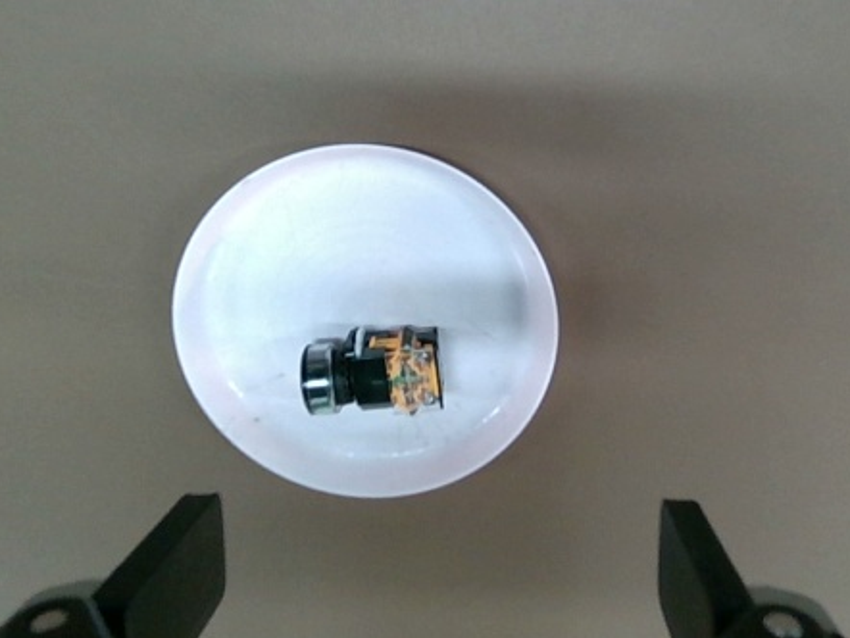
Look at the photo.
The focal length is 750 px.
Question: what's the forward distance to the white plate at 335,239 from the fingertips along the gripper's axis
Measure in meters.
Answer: Approx. 0.204m.

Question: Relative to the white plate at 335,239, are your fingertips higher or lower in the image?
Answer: Lower.

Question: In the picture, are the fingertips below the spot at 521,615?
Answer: No.

